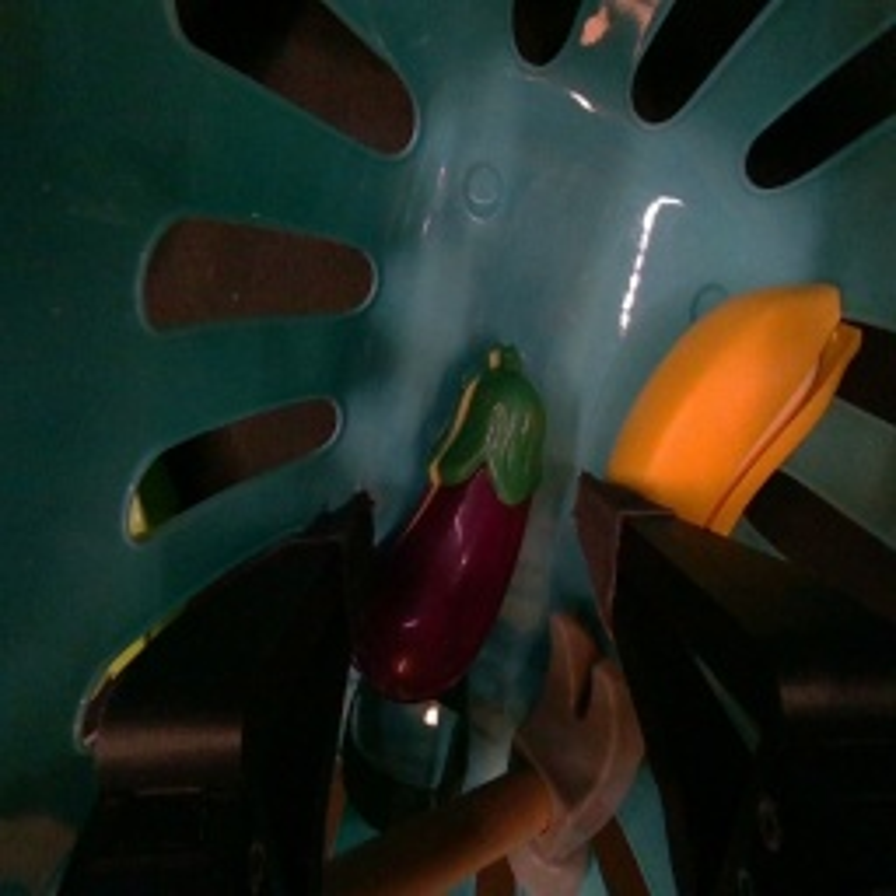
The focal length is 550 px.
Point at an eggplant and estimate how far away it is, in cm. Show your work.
Pixel: (439, 586)
Endpoints: (420, 508), (517, 557)
Span in pixels = √((517 - 420)² + (557 - 508)²) = 109 px
Real span ≈ 2.8 cm
Distance from the camera = focal length × real span / span in pixels = 550 × 2.8 / 109 = 14.1 cm
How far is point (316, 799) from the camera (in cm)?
10.2
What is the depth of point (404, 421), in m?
0.17
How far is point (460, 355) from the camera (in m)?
0.17
